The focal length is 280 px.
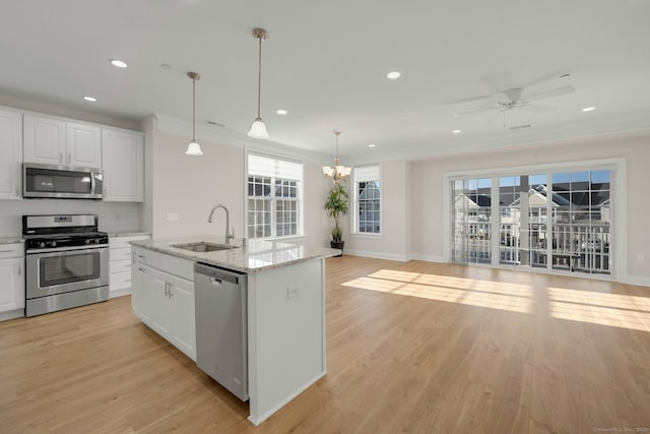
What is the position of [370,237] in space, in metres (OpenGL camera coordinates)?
(1.23, -0.55, -7.55)

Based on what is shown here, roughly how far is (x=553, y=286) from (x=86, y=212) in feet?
25.1

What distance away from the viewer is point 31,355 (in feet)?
8.20

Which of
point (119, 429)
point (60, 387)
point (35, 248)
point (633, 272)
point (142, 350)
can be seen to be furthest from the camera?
point (633, 272)

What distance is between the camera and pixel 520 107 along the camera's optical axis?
372 cm

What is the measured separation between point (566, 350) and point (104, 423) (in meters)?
3.70

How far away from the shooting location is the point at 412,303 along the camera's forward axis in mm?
3859

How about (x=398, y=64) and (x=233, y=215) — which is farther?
(x=233, y=215)

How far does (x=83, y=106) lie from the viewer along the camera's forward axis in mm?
4074

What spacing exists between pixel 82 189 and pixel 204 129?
2.04 meters

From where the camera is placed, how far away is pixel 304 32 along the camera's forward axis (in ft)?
7.85

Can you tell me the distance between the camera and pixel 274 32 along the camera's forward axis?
239 cm

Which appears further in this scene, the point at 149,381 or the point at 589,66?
the point at 589,66

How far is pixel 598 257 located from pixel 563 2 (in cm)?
518

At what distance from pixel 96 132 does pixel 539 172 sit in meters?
7.95

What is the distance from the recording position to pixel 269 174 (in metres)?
6.36

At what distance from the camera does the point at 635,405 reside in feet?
6.06

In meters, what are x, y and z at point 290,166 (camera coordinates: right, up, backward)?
(-0.85, 1.26, -6.89)

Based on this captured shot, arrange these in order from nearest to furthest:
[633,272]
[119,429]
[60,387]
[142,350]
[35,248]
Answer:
[119,429], [60,387], [142,350], [35,248], [633,272]

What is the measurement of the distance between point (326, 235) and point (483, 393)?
6.05 meters

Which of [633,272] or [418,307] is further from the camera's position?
[633,272]

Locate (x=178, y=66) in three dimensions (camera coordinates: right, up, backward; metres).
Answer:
(-1.57, 1.61, -2.96)

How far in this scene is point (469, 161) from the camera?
6.44 meters
